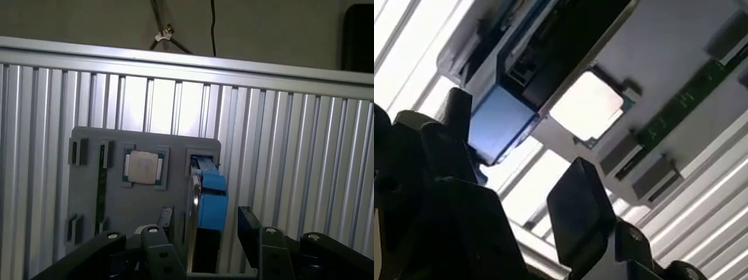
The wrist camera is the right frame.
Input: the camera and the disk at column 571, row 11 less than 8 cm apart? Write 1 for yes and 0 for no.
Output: 0
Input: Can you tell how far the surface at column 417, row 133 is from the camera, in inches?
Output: 4.4 in
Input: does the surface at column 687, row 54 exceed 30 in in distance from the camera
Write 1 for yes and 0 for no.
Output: 0
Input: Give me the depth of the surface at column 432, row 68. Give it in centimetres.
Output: 30.7 cm
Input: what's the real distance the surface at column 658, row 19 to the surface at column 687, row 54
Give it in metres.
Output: 0.033 m
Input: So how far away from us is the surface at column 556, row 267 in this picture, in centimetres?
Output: 40.5 cm
